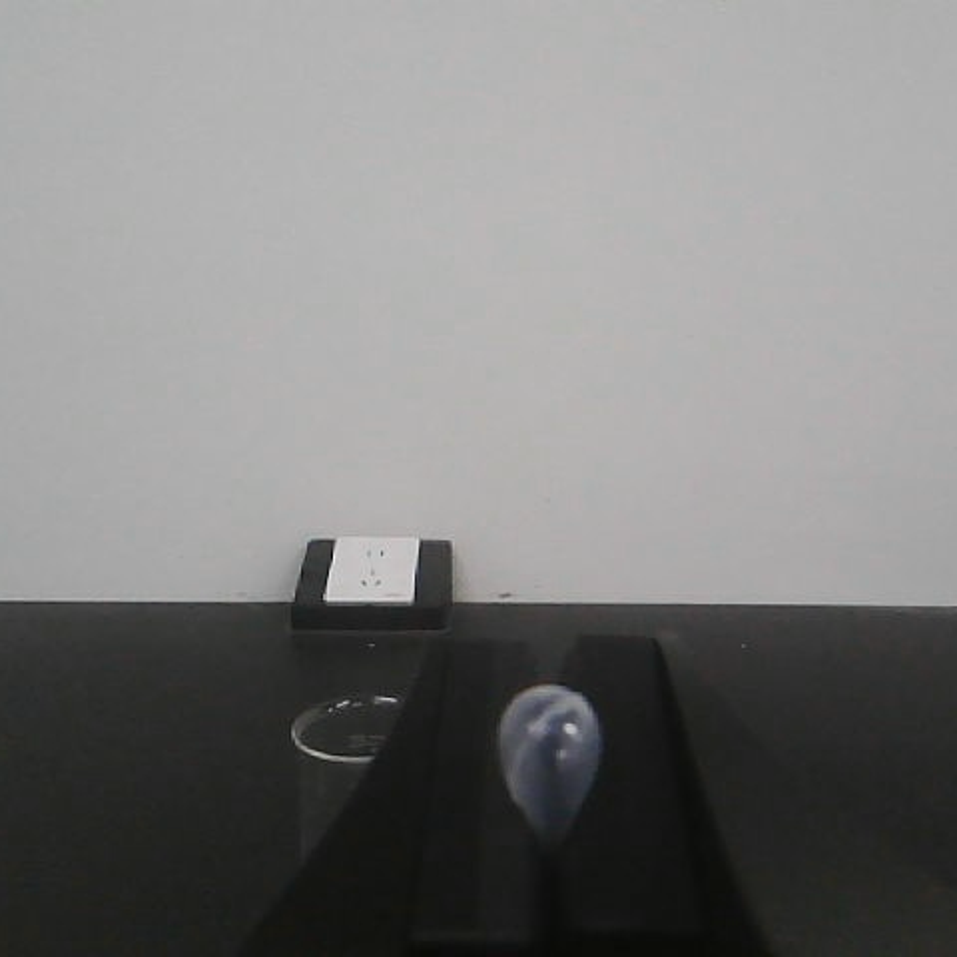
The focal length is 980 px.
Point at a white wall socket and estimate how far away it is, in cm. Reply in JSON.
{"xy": [375, 569], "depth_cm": 97.1}
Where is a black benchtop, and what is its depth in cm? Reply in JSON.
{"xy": [104, 772], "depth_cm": 65.0}
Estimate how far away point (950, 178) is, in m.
0.960
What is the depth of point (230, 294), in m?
0.960
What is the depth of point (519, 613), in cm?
99.3
